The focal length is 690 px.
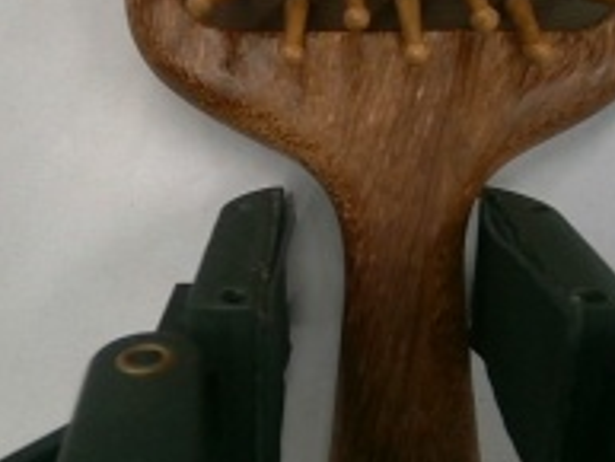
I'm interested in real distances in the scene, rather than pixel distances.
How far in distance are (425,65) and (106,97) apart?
0.178ft

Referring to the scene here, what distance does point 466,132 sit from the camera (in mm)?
84

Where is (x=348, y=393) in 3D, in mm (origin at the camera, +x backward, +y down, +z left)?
(-85, 20, -5)

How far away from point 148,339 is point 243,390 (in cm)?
1.1

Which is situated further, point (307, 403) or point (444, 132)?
point (307, 403)

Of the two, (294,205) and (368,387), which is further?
(294,205)

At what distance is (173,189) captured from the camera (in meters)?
0.112

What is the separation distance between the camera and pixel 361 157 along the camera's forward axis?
8.5 cm

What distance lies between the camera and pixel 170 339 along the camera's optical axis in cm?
7.1

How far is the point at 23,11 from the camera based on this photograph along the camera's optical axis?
113 mm

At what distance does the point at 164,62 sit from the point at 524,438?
0.204ft

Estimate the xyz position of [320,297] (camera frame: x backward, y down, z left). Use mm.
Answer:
(-111, 11, -2)

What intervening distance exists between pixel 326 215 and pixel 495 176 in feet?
0.097

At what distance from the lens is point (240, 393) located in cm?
7.2

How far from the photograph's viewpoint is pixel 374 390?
0.084m

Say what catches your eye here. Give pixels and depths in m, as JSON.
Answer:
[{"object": "hairbrush", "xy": [399, 129], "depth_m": 0.084}]

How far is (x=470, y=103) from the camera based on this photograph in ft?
0.276
